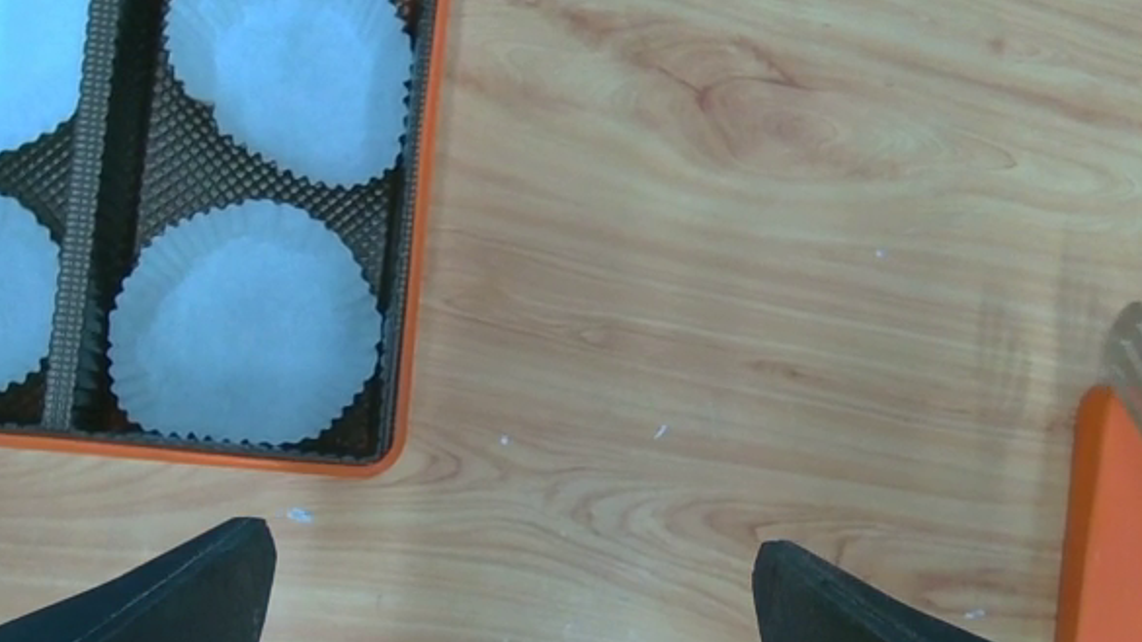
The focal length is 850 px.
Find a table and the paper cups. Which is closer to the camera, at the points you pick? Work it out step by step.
Table: at (764, 217), depth ≈ 35.2 cm
Paper cups: at (244, 326), depth ≈ 28.9 cm
Compare the depths: 28.9 < 35.2
Closer to the camera: paper cups
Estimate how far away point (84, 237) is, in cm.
26.3
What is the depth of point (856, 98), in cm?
36.0
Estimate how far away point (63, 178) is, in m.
0.29
